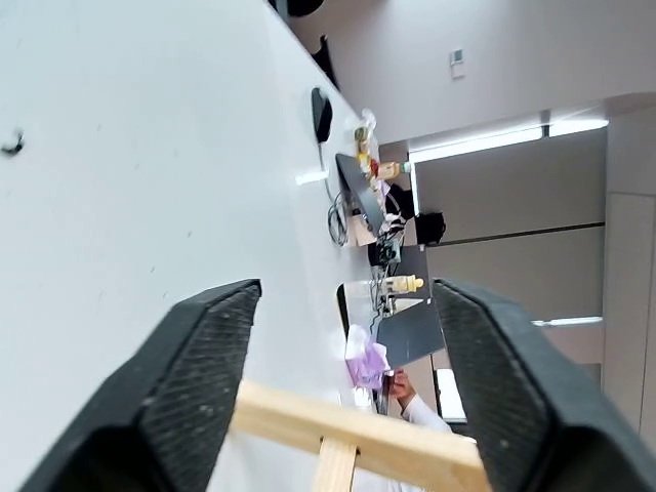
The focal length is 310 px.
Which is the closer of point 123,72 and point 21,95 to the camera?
point 21,95

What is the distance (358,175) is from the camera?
94.4 cm

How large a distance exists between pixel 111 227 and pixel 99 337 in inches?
2.45

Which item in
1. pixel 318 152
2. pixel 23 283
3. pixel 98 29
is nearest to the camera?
pixel 23 283

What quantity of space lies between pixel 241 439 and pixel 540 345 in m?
0.283

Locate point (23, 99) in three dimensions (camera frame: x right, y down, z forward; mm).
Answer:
(-146, -77, 141)

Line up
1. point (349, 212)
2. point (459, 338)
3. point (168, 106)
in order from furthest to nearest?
1. point (349, 212)
2. point (168, 106)
3. point (459, 338)

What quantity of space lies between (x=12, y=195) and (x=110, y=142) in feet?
0.214

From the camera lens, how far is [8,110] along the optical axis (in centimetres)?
13.5

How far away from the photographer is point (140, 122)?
0.208m

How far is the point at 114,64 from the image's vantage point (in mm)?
192

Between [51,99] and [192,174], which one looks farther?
[192,174]

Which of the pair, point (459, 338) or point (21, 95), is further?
point (21, 95)

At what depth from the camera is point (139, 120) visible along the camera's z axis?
0.679 ft

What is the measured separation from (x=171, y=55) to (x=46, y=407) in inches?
9.80

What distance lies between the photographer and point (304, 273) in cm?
47.8

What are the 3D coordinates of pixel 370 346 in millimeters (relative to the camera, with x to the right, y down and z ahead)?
(68, 177, 677)

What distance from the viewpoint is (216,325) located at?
0.074 metres

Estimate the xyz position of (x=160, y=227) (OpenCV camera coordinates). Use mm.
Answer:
(-123, -27, 214)

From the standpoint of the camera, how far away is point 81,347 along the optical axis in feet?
0.515

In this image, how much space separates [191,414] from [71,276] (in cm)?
14.2

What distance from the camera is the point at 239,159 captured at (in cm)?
32.6

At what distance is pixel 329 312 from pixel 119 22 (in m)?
0.469
